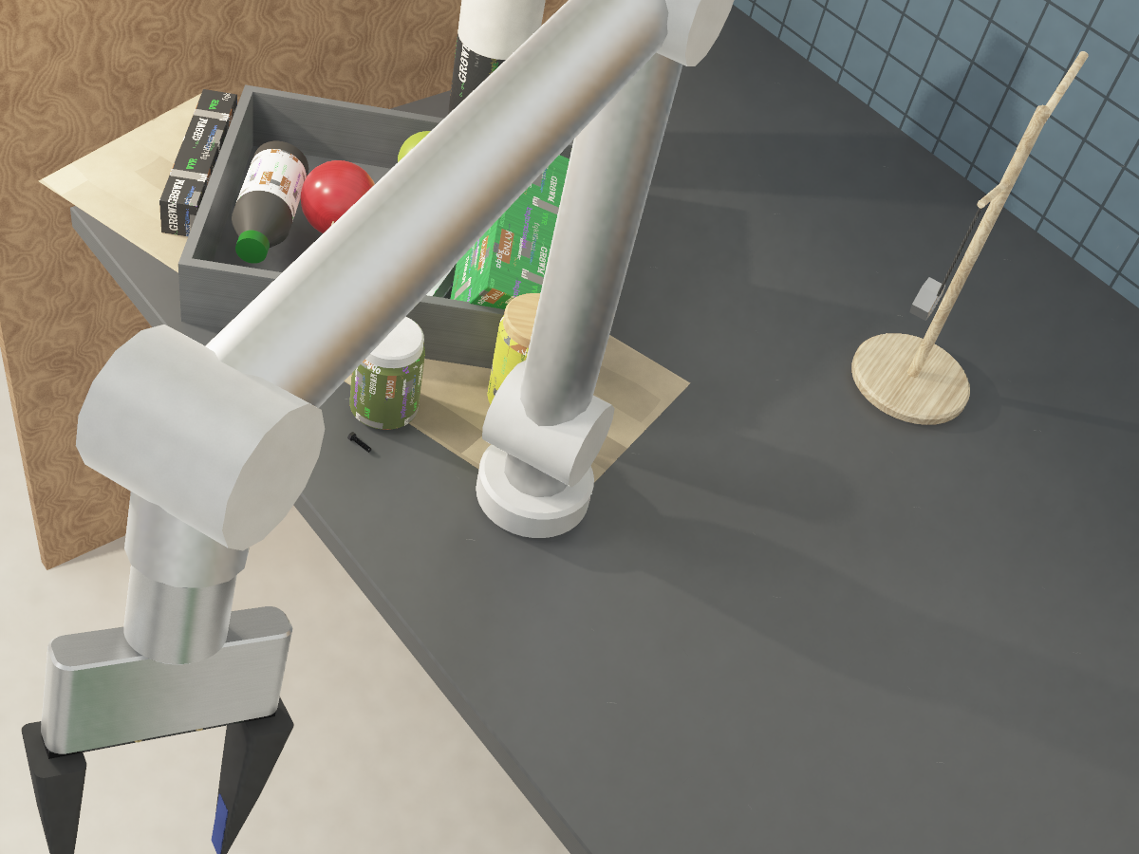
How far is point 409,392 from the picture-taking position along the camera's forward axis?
1.27m

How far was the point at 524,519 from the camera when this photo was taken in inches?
48.01

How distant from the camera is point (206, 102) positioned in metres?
1.52

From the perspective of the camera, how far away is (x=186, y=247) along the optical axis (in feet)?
4.31

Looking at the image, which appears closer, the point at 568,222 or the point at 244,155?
the point at 568,222

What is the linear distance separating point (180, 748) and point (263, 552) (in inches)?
15.00

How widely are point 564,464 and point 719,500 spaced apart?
0.21 m

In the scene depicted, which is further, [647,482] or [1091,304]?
[1091,304]

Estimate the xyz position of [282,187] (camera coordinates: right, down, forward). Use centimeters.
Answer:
(-28.3, -23.6, 136.1)

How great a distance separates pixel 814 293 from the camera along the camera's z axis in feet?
5.05

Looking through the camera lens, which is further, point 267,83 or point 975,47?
point 267,83

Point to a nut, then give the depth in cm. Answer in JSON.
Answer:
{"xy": [926, 299], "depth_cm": 126.6}

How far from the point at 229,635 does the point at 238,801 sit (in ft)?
0.41

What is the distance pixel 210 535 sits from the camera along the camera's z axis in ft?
2.15

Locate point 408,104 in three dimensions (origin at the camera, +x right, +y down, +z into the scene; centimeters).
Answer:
(-19.3, -38.6, 165.3)

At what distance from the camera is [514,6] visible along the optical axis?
4.681 feet

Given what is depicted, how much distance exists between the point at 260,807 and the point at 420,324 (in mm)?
999

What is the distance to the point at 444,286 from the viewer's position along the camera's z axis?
4.665ft

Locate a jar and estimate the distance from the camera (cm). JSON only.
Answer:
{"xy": [390, 380], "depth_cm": 124.3}
